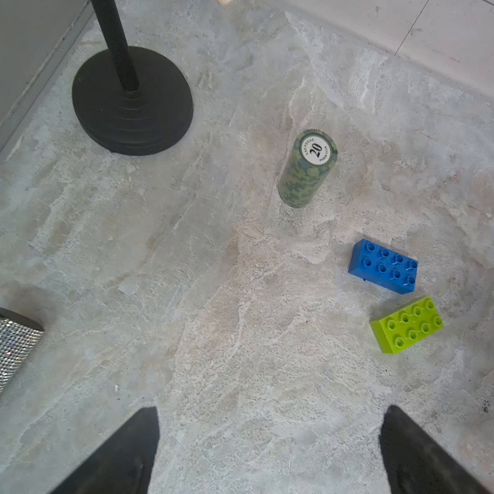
am i left of the loose blue brick at (384,265)
(yes/no)
Answer:
yes
Looking at this photo, what's the depth of the loose blue brick at (384,265)? Give it in millimetres. Use a full sentence.
Answer:
The distance from the camera to the loose blue brick at (384,265) is 267 millimetres.
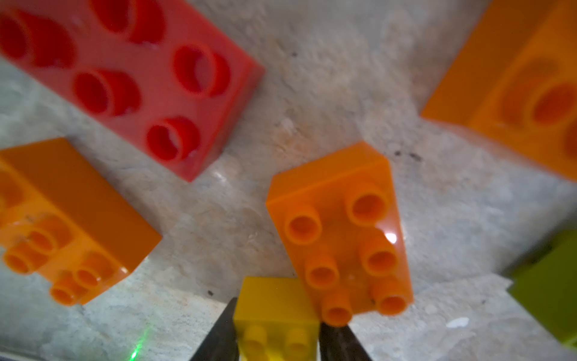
am i left of the orange brick at (340,231)
(yes/no)
Answer:
yes
Looking at this photo, what's the depth of the orange brick at (340,231)? Give it in millimetres. Use a full sentence.
Answer:
The distance from the camera to the orange brick at (340,231) is 52 millimetres.
